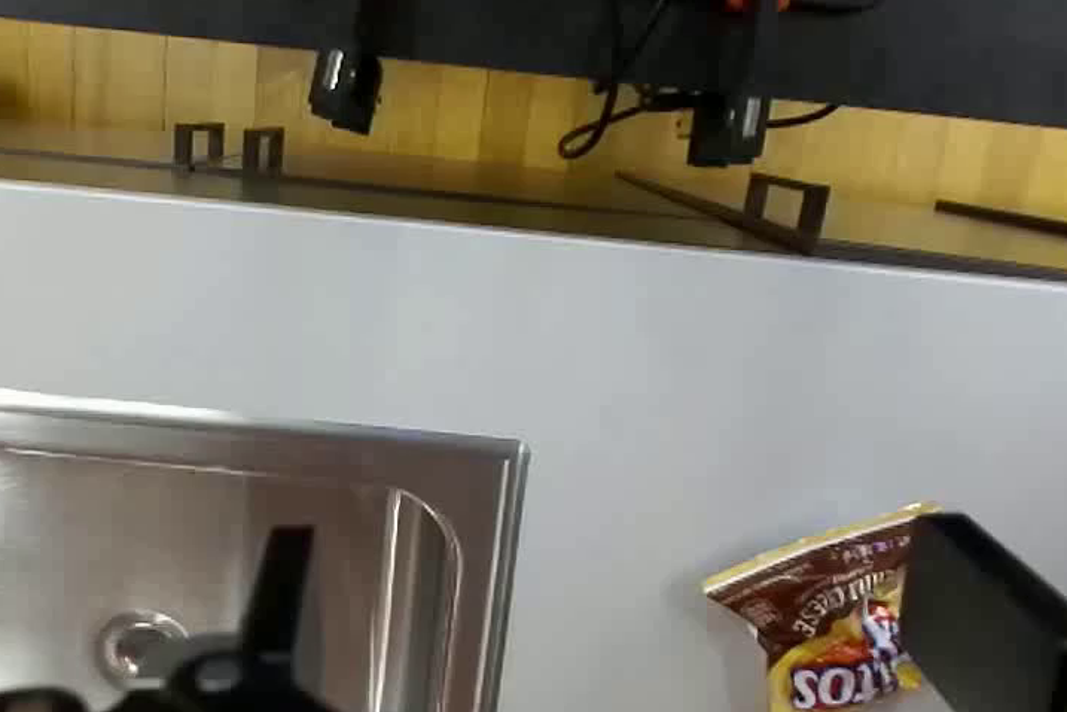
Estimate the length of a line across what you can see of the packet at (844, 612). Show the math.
Physical span ≈ 9.9 cm
Opposite edges: (815, 536), (878, 699)
Apparent span = sqrt((878 - 815)^2 + (699 - 536)^2) = 175 px
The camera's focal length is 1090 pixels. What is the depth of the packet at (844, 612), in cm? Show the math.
Distance from the camera = focal length * physical span / apparent span = 1090 * 9.9 / 175 = 61.7 cm
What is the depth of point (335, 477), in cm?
61.0
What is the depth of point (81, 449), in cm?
60.8
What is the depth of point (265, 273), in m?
0.58
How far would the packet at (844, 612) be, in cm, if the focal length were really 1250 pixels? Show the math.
Distance from the camera = focal length * physical span / apparent span = 1250 * 9.9 / 175 = 70.7 cm
